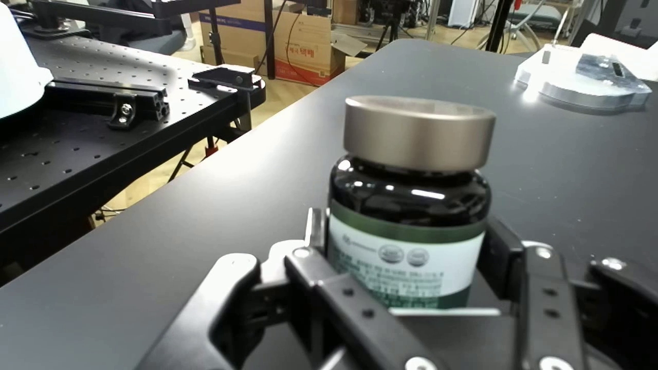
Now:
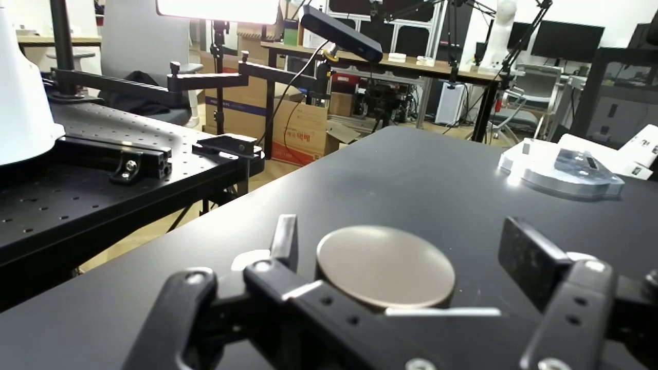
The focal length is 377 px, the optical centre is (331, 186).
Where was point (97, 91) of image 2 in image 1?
[81, 22]
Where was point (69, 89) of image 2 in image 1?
[51, 22]
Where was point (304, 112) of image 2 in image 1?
[305, 24]
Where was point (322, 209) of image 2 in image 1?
[328, 143]
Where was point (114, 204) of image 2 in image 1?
[116, 152]
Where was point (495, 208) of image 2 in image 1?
[510, 129]
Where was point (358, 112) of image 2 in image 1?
[364, 19]
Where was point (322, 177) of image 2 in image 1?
[330, 105]
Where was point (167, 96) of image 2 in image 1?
[155, 24]
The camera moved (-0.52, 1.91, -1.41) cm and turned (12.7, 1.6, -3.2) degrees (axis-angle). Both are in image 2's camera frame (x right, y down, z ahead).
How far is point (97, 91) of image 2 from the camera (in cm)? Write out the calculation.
In image 1: (81, 22)
Lens distortion: small
With the camera's turn undone = (81, 22) rotated by (-12.7, -1.6, 3.2) degrees = (91, 99)
Parallax in y = 99 − 91 = 8 px, too small to triangulate
Estimated depth ≈ 80.1 cm
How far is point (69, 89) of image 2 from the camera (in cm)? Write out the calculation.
In image 1: (51, 22)
Lens distortion: small
With the camera's turn undone = (51, 22) rotated by (-12.7, -1.6, 3.2) degrees = (62, 97)
Parallax in y = 97 − 89 = 8 px, too small to triangulate
Estimated depth ≈ 74.3 cm
